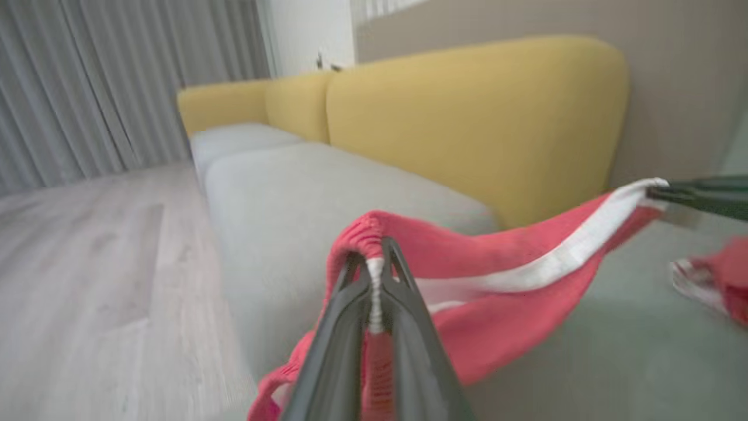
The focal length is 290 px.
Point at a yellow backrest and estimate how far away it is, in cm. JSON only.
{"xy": [492, 117], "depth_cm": 64.2}
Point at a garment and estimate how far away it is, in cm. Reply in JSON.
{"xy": [515, 272], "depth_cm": 19.7}
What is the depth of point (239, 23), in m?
2.759
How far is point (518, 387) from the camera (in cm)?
22.5
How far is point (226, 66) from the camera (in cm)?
282.1
